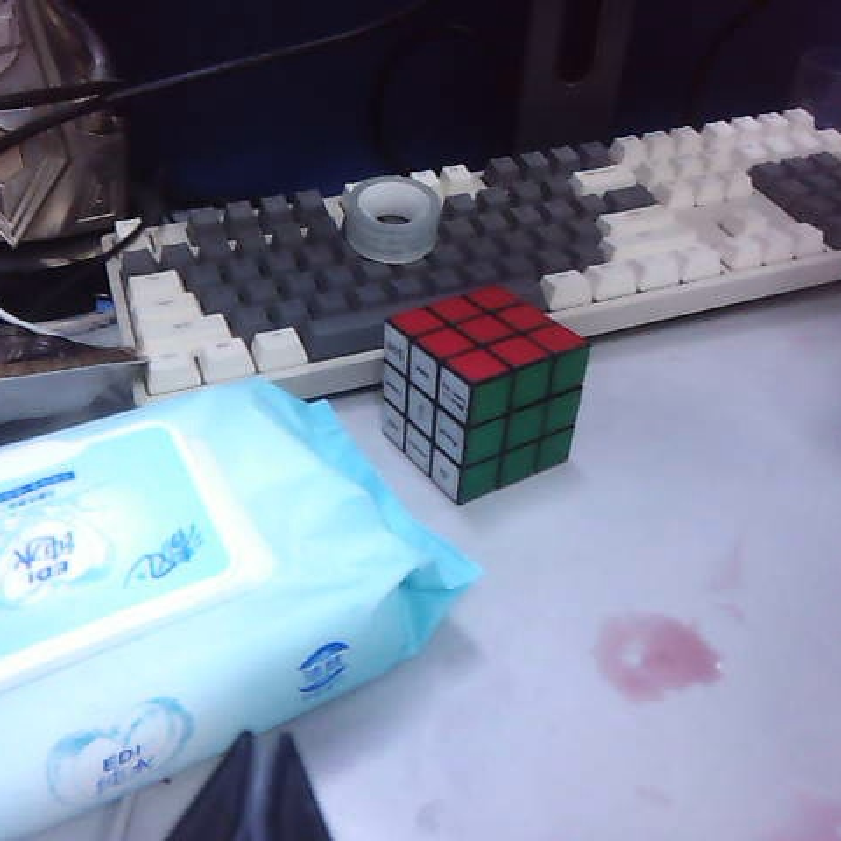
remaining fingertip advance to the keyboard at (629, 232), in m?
0.341 m more.
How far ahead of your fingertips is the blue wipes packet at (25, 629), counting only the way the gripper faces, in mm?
83 mm from the fingertips.
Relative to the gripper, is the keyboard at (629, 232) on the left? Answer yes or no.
no
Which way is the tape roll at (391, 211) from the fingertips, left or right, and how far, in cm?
Looks like 3.1 cm right.
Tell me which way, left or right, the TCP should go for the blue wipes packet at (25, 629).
Looks like left.
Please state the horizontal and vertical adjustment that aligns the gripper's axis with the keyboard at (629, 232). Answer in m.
In gripper coordinates, pointing the fingers straight at the keyboard at (629, 232) calls for a shift of 0.152 m right and 0.033 m down.
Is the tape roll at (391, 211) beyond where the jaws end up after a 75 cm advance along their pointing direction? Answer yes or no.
no
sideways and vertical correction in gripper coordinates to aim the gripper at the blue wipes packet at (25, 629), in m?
Move the gripper 0.070 m left and 0.062 m down.
